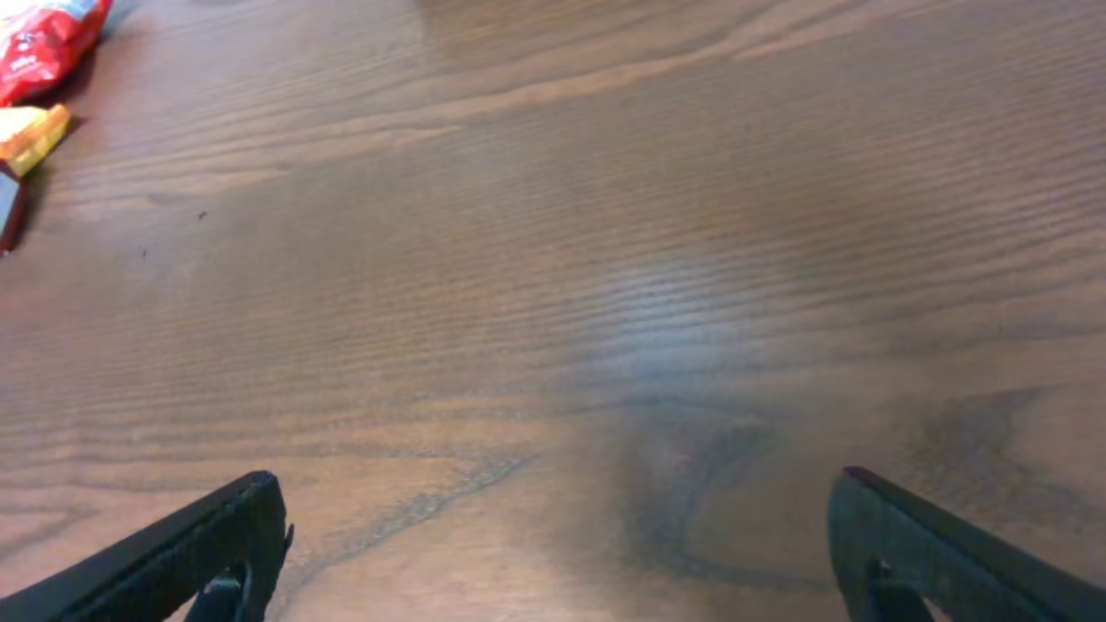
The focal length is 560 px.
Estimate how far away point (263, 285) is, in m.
0.275
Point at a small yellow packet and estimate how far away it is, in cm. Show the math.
Pixel: (31, 126)
Edge pixels: (35, 107), (35, 165)
Size in pixels = 165 − 107 = 58 px
Actual size ≈ 4.0 cm
Distance from the camera = focal length × actual size ÷ size in pixels = 560 × 4.0 ÷ 58 = 38.6 cm
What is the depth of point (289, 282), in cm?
27.1
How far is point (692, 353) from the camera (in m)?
0.201
